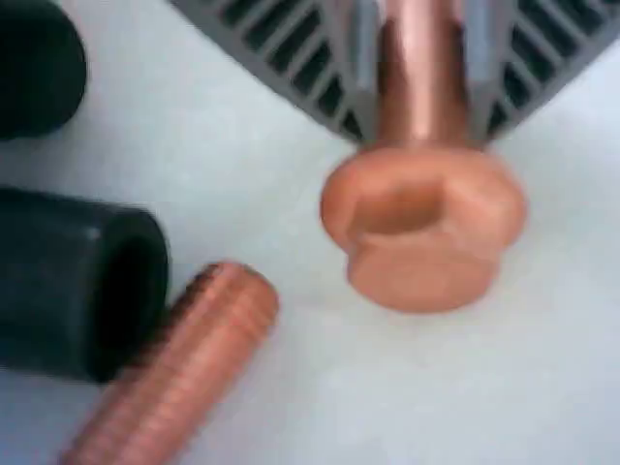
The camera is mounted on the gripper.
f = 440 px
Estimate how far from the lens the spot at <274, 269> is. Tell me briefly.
The camera is 138 mm from the spot at <274, 269>.
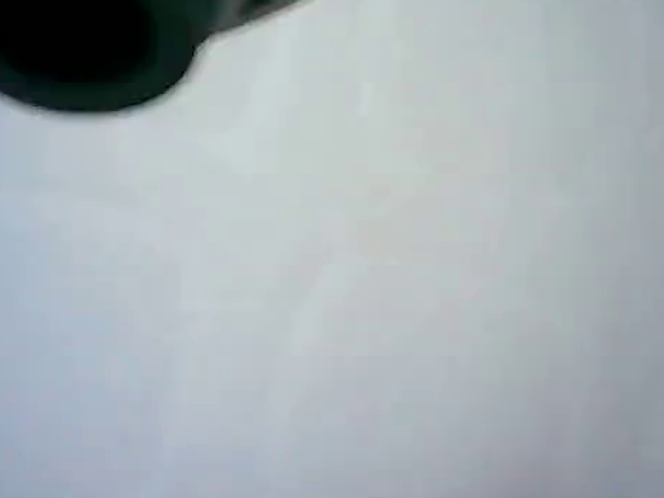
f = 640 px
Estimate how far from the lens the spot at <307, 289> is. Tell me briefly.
The camera is 271 mm from the spot at <307, 289>.
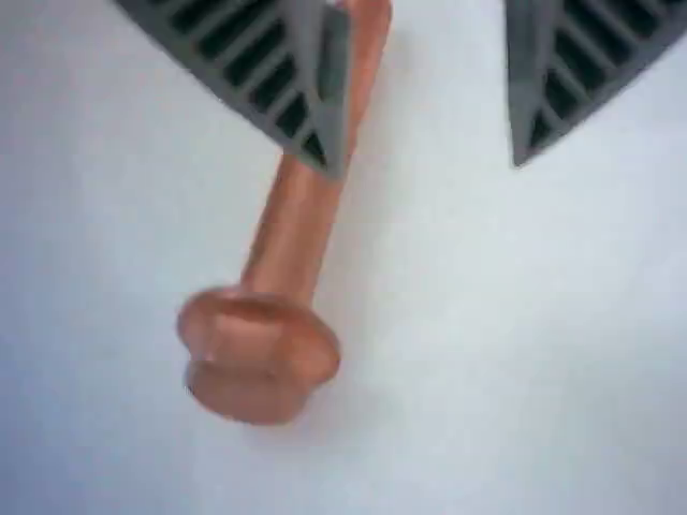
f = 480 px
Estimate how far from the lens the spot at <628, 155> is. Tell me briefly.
The camera is 154 mm from the spot at <628, 155>.
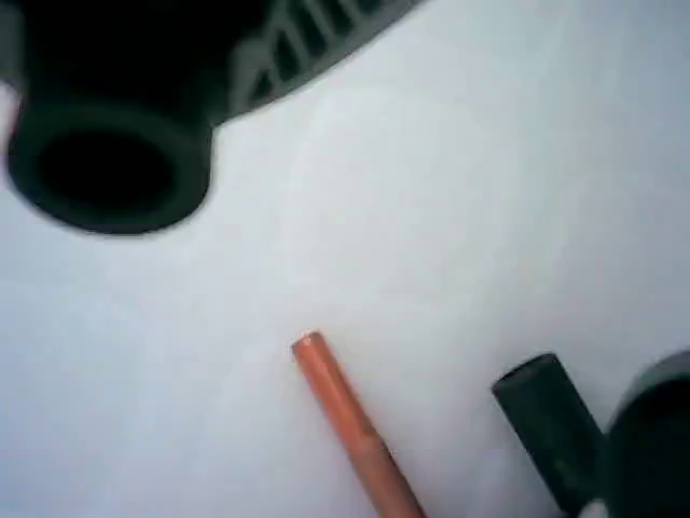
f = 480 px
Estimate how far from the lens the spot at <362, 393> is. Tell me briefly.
The camera is 277 mm from the spot at <362, 393>.
